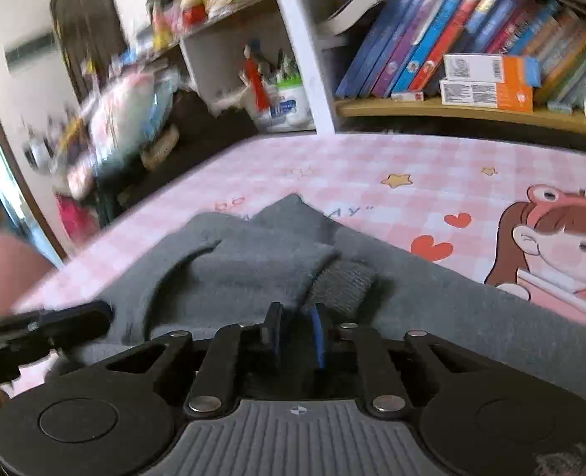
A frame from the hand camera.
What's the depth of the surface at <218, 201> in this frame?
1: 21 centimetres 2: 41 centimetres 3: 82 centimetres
2
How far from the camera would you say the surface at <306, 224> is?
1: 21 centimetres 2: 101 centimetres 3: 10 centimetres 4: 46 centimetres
1
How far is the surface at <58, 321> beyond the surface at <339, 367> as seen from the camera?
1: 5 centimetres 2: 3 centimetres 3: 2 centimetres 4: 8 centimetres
1
